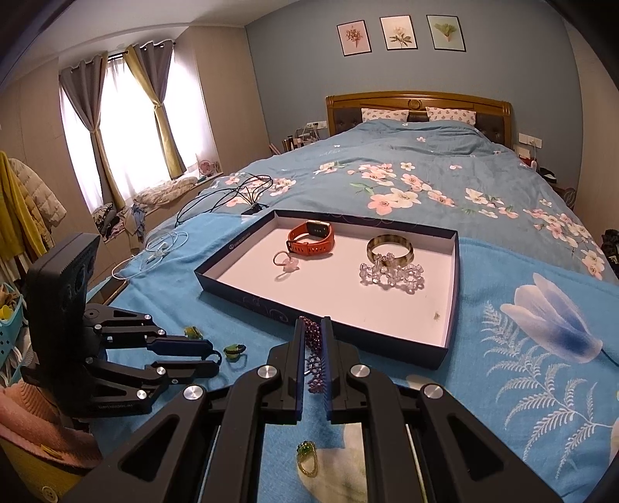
Tell me how far into the scene point (400, 99) sits, measured from the camera. (Unit: millimeters) A rough figure will do. Tell me briefly.

The z-distance from the camera to point (400, 99) is 1611 millimetres.

Range to point (175, 327)? (Unit: millimeters) A rough figure will do. Tell me briefly.

In camera coordinates, point (175, 327) has a depth of 249 millimetres.

Out of point (410, 404) and point (323, 427), which one is the farther away? Tell me briefly.

Between point (410, 404) and point (323, 427), the greater distance from the camera belongs to point (323, 427).

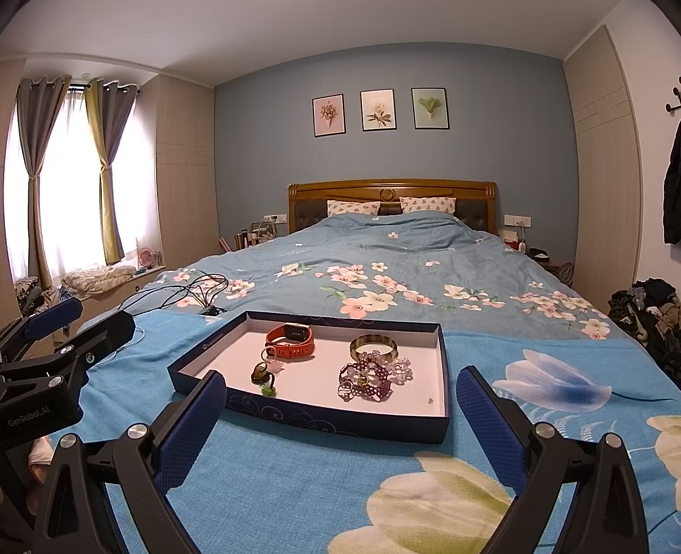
Tell me how far into the scene point (249, 256) sits, measured from the camera. (Unit: millimeters) A rough figure will do. Tell me briefly.

The z-distance from the camera to point (249, 256) is 1389 millimetres.

Range to point (393, 124)? (Unit: millimeters) A rough figure will do. Tell me briefly.

In camera coordinates, point (393, 124) has a depth of 2154 millimetres.

Out of point (476, 75) and point (257, 212), which one is the farther away? Tell me briefly.

Between point (476, 75) and point (257, 212), the greater distance from the camera belongs to point (257, 212).

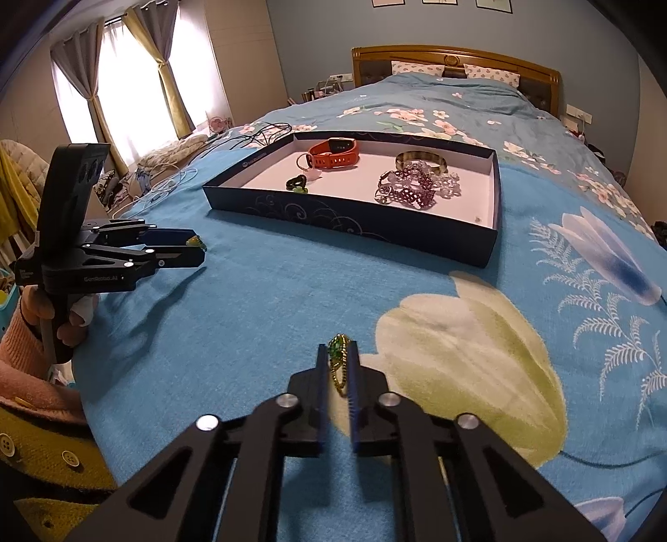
Tell me how far into the scene point (399, 87) sits, measured from the camera. (Unit: millimeters) A rough figure will do. Tell me briefly.

The z-distance from the camera to point (399, 87) is 1278 millimetres.

Range to point (267, 301)? (Unit: millimeters) A rough figure will do. Tell me briefly.

In camera coordinates, point (267, 301) has a depth of 164 millimetres.

Out of point (485, 120) and point (526, 173), which one is the farther away? Tell me briefly.

Between point (485, 120) and point (526, 173), the greater distance from the camera belongs to point (485, 120).

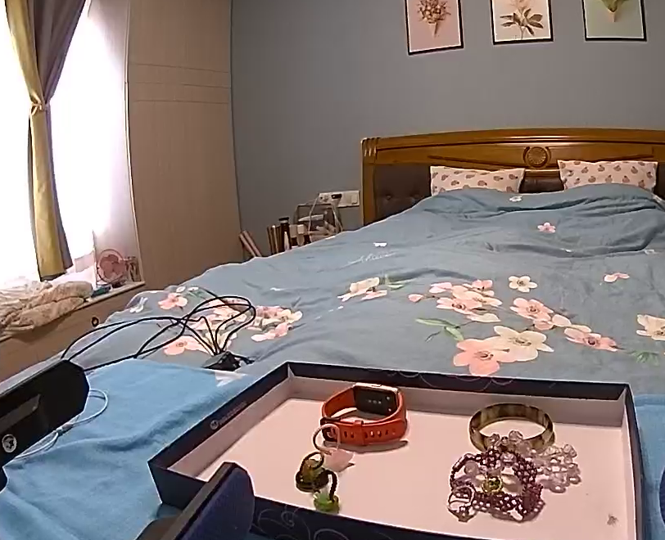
Tell me how far into the scene point (128, 127) sits, measured from the camera. (Unit: millimeters) A rough figure will do. Tell me briefly.

The z-distance from the camera to point (128, 127) is 2422 millimetres.

Range to point (481, 94)? (Unit: millimeters) A rough figure will do. Tell me briefly.

In camera coordinates, point (481, 94) has a depth of 2293 millimetres.

Out of point (125, 36) and point (278, 177), which one is the farther away? Tell me briefly.

Between point (125, 36) and point (278, 177), the greater distance from the camera belongs to point (278, 177).

